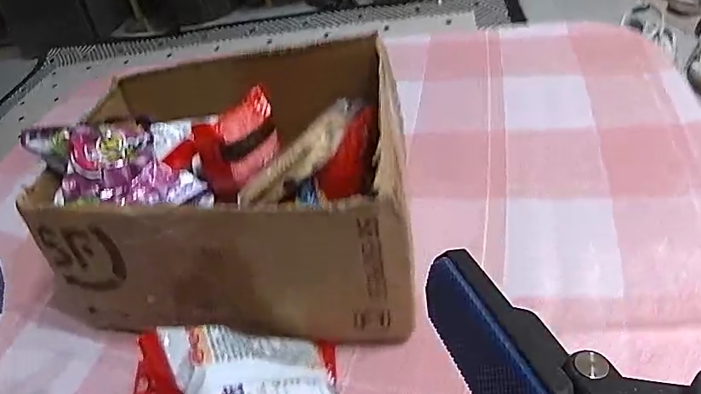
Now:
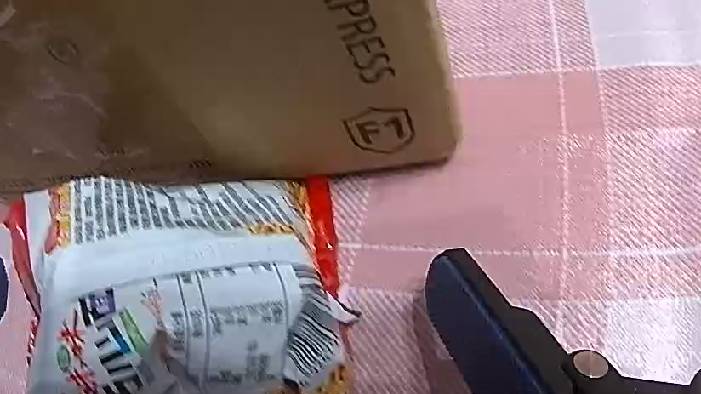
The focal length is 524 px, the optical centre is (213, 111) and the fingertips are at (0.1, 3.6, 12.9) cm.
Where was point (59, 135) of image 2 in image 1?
[174, 294]
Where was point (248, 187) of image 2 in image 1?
[294, 342]
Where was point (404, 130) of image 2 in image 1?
[384, 322]
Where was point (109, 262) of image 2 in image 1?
[238, 371]
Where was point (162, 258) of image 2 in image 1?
[266, 372]
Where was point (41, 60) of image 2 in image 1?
[192, 255]
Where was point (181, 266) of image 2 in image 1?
[275, 377]
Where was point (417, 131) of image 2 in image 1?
[392, 323]
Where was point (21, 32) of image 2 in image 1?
[189, 239]
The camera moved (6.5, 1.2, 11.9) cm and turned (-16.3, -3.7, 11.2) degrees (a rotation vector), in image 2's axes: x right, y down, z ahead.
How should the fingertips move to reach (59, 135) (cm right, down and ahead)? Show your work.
In image 1: (174, 294)
Lens distortion: small
Without the rotation = (174, 294) rotated by (16.3, 3.7, -11.2) degrees = (229, 139)
Parallax in x = 229 - 59 = 170 px
Pixels from centre = 229 - 213 = 16 px
Depth = (focal length * move right - pixels from centre * move ahead) / parallax = (524 * 6.5 - 16 * 11.9) / 170 = (3406 - 190.4) / 170 = 3215.6 / 170 = 18.9 cm
Right of the camera = (x - centre x) * depth / focal length = (59 - 213) * 18.9 / 524 = -5.6 cm
Down from the camera = (y - centre y) * depth / focal length = (135 - 111) * 18.9 / 524 = 0.9 cm
From the fingertips = (right, down, depth) - fingertips = (-5.6, 0.9, 18.9) - (0.1, 3.6, 12.9) = (-5.7, -2.7, 6.0) cm
Would the fingertips close on that exact spot? no
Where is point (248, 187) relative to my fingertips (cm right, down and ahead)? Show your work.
In image 1: (294, 342)
Lens distortion: too large to triangulate
Depth ≈ 15.3 cm
Right of the camera = (x - centre x) * depth / focal length = (248 - 213) * 15.3 / 524 = 1.0 cm
Down from the camera = (y - centre y) * depth / focal length = (187 - 111) * 15.3 / 524 = 2.2 cm
From the fingertips = (right, down, depth) - fingertips = (1.0, 2.2, 15.3) - (0.1, 3.6, 12.9) = (0.9, -1.4, 2.4) cm
Would the fingertips close on that exact spot? no
